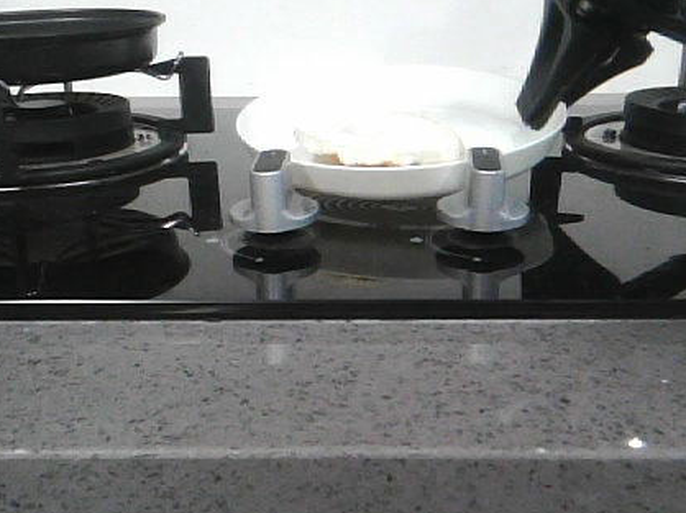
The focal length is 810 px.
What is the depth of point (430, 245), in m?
0.399
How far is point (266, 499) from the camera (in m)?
0.237
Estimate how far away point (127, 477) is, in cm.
23.5
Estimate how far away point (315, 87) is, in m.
0.522
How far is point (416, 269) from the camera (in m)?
0.398
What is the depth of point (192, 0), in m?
0.757
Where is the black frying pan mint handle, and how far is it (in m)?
(4, 46), 0.429 m
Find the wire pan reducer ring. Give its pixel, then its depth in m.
(160, 72), 0.789 m
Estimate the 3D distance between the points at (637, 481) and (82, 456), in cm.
16.1
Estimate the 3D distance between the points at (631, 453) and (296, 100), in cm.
35.3
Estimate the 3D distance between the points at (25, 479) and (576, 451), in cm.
16.2
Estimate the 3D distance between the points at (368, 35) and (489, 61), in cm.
11.8
